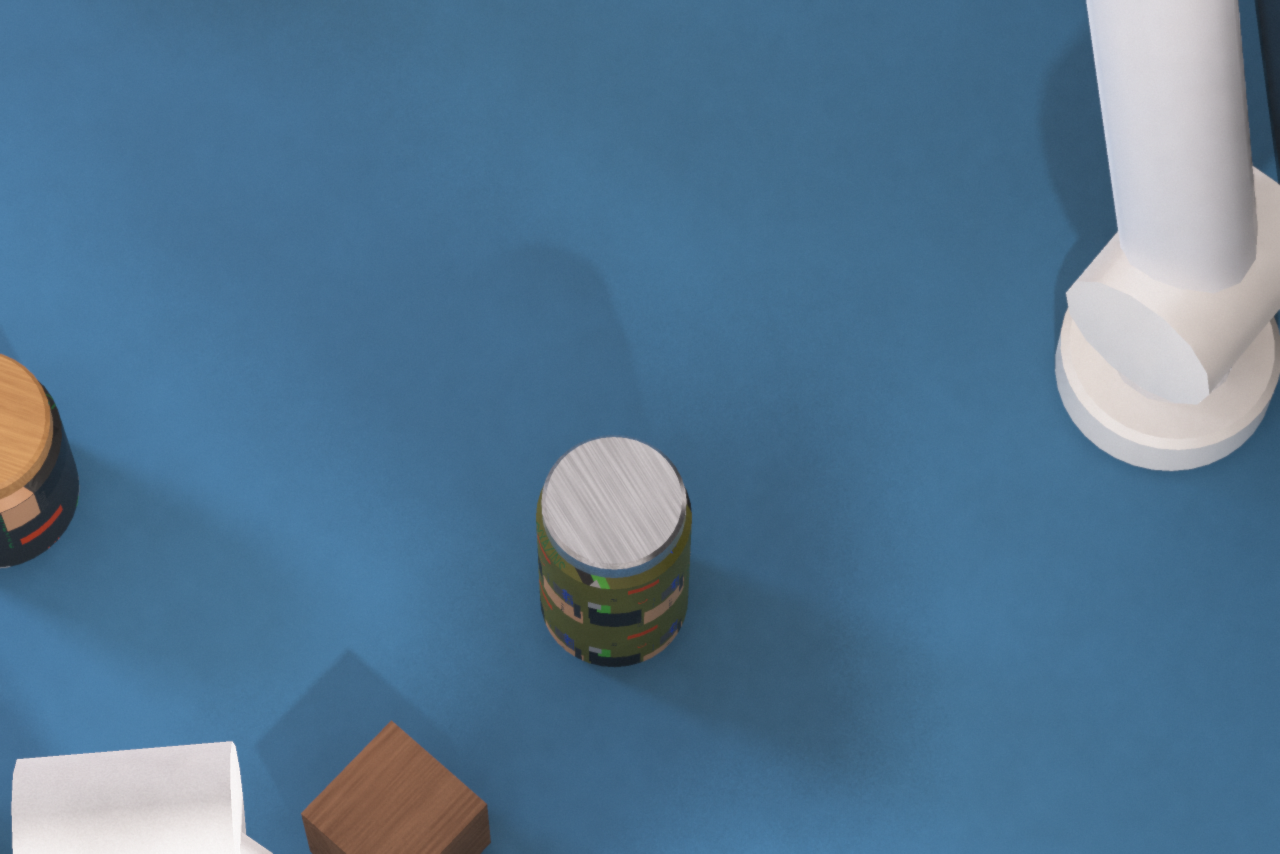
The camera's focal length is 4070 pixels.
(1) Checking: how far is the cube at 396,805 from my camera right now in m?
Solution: That's 1.87 m.
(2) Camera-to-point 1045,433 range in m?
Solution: 2.01 m or so.
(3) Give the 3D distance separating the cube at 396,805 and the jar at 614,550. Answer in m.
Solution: Close to 0.16 m.
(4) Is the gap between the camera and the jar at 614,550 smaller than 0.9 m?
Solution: No.
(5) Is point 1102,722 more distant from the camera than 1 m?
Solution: Yes.
